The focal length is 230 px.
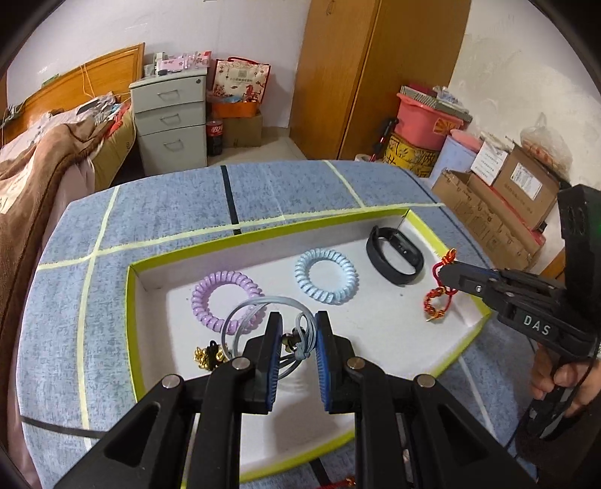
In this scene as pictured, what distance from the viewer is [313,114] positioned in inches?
45.53

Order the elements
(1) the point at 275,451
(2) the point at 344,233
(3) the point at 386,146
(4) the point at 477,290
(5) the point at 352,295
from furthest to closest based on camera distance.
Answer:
(3) the point at 386,146 > (2) the point at 344,233 > (5) the point at 352,295 > (4) the point at 477,290 > (1) the point at 275,451

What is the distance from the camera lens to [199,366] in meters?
0.131

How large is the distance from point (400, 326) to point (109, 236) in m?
0.297

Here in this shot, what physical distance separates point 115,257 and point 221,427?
0.202 meters

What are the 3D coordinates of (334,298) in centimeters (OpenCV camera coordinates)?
(2.9, 3.1, 17.7)

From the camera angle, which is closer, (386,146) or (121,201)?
(121,201)

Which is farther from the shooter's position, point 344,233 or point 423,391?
point 344,233

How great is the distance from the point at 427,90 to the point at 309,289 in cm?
106.0

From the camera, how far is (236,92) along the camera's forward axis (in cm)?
112.9

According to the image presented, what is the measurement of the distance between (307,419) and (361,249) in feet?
0.529

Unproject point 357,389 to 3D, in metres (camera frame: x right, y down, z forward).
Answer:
(0.021, 0.045, 0.069)

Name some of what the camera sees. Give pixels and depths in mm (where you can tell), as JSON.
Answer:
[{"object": "lilac coil band", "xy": [209, 287]}, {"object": "grey-blue cord bracelet", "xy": [259, 312]}, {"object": "blue speckled cloth", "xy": [169, 211], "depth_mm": 220}, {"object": "gold trinket", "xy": [207, 356], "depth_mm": 128}, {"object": "pale blue coil band", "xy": [326, 277]}, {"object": "green-rimmed tray", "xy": [263, 233], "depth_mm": 179}]

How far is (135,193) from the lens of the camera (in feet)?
0.755

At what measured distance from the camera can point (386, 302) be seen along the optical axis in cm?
18.8

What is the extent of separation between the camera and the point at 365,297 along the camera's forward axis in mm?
188

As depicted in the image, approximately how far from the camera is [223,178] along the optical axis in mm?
267

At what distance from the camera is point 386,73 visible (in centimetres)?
69.5
